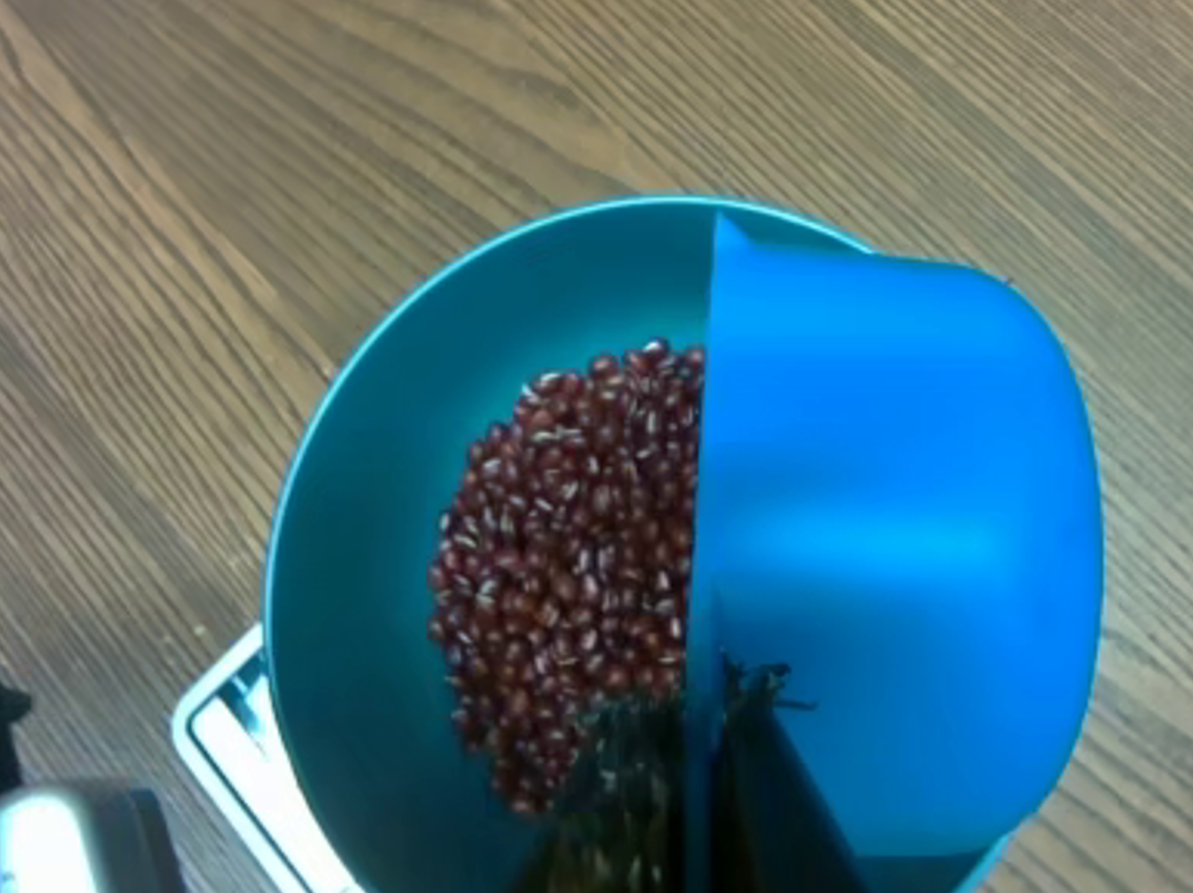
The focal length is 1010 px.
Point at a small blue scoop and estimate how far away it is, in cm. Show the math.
Pixel: (897, 502)
Opposite edges: (695, 533), (1103, 557)
Span in pixels = sqrt((1103 - 695)^2 + (557 - 533)^2) = 409 px
Physical span: about 4.5 cm
Distance from the camera = focal length * physical span / span in pixels = 1010 * 4.5 / 409 = 11.1 cm
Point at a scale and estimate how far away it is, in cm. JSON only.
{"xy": [224, 718], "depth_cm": 28.7}
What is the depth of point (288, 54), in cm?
35.1
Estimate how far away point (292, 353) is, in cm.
32.7
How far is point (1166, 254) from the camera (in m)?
0.323
